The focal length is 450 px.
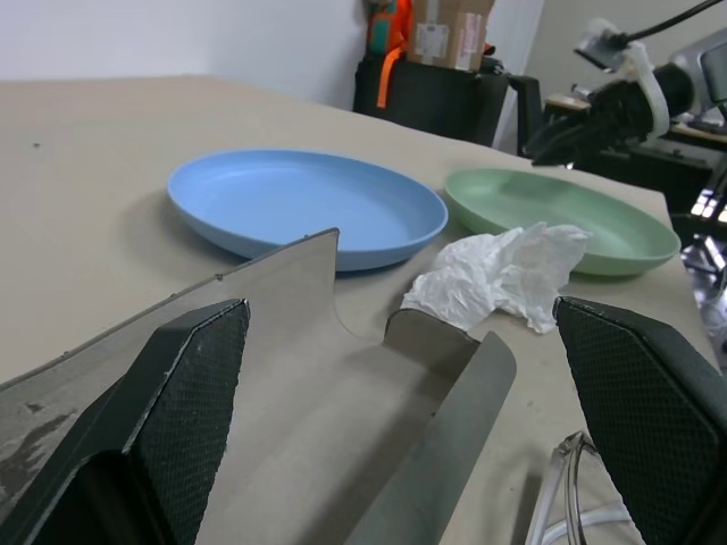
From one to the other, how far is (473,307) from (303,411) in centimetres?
10.9

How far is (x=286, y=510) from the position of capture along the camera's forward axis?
136 mm

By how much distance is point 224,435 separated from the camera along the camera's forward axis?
0.277 feet

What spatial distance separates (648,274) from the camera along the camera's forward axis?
13.45 inches

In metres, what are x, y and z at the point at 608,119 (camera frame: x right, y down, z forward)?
(0.212, -0.135, 0.383)

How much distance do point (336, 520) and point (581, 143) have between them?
390mm

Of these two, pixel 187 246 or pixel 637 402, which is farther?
pixel 187 246

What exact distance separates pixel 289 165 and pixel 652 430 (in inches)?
14.44

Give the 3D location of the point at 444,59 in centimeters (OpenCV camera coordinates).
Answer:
(21.8, -58.6, 120.1)

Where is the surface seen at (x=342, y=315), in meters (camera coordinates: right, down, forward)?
(-0.011, 0.021, 0.234)

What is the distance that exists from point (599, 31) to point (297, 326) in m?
0.37

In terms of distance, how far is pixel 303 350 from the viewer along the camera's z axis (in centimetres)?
20.1

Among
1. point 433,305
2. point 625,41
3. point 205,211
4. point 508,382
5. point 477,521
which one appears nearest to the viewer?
point 477,521

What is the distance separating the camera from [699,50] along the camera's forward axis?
35.3cm

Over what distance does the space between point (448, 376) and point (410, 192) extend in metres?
0.20

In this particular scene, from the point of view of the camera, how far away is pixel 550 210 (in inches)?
17.22

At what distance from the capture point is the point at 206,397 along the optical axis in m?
0.08

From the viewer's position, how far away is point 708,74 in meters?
0.35

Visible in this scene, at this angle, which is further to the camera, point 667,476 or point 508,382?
point 508,382

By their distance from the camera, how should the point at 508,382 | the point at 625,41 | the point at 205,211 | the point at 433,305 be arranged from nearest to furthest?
the point at 508,382, the point at 433,305, the point at 205,211, the point at 625,41

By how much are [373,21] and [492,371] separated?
1436mm

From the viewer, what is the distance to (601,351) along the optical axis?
8.1 cm

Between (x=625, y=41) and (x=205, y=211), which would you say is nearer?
(x=205, y=211)
